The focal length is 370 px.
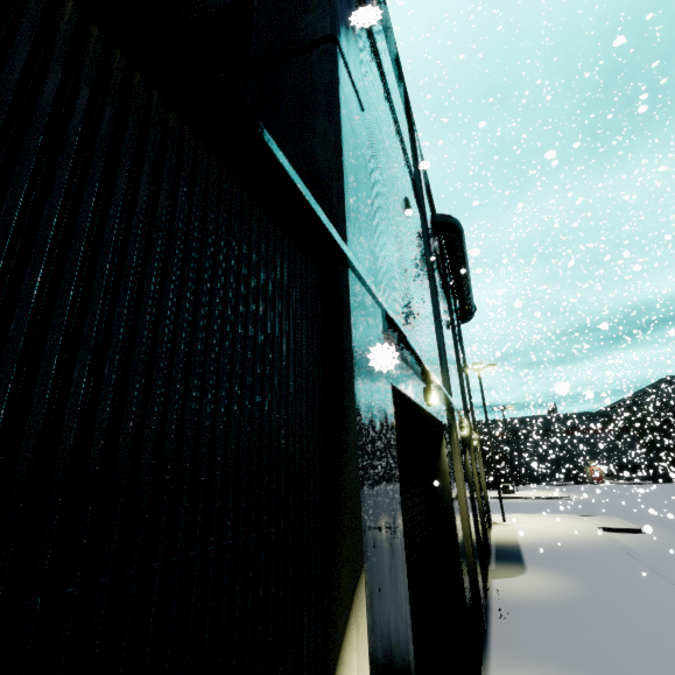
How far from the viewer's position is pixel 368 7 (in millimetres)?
1658

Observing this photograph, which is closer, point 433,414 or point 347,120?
point 347,120

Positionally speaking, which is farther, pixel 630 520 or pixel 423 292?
pixel 630 520

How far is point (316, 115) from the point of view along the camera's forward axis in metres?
3.30

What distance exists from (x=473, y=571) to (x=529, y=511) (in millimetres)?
26504

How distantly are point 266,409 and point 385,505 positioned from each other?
1.40 metres

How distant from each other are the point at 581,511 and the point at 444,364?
2799 cm

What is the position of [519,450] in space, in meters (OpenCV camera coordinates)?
(31.73, 19.72, 65.77)

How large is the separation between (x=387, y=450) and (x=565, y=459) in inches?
2889

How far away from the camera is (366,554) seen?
7.23 ft

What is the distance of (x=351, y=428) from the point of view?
7.76 ft

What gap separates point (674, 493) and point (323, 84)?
55.2 m

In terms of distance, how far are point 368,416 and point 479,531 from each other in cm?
1490

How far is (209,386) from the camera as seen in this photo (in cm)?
147

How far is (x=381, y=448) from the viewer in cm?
285

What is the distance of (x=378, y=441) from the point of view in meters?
2.79

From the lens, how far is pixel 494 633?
8.23m

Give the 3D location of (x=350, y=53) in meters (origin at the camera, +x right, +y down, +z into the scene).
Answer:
(0.14, -3.21, 4.13)

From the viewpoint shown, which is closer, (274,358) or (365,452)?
(274,358)

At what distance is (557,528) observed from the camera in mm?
20592

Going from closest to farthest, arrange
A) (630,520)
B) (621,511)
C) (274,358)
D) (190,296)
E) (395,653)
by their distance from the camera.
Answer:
(190,296), (274,358), (395,653), (630,520), (621,511)

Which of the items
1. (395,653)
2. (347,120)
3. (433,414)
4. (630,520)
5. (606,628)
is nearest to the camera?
(395,653)

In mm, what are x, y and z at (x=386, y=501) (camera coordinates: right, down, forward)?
(355, 1194, 2744)
